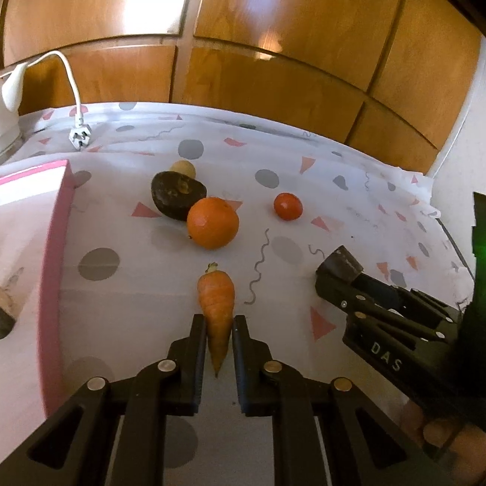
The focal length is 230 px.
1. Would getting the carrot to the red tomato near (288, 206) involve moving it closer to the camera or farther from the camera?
Farther
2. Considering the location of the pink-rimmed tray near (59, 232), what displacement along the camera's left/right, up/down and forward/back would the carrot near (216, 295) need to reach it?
Left by 11.5 cm, then up by 4.0 cm, then forward by 1.2 cm
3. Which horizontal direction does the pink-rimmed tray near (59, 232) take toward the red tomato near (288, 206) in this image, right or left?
Right
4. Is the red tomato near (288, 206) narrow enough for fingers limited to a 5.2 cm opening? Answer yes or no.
Yes
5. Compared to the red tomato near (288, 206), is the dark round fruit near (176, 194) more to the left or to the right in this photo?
Left
